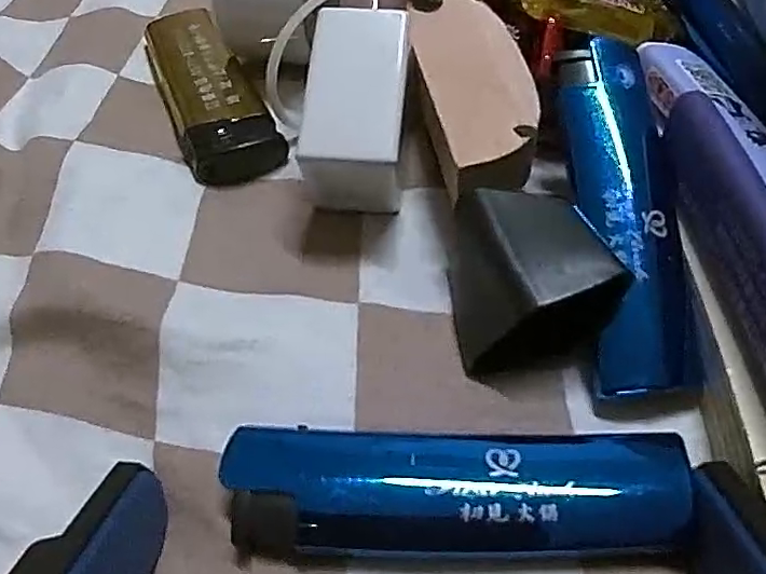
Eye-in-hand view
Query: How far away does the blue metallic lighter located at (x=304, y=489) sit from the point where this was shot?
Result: About 10.2 cm
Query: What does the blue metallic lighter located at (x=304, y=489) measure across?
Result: About 2.0 cm
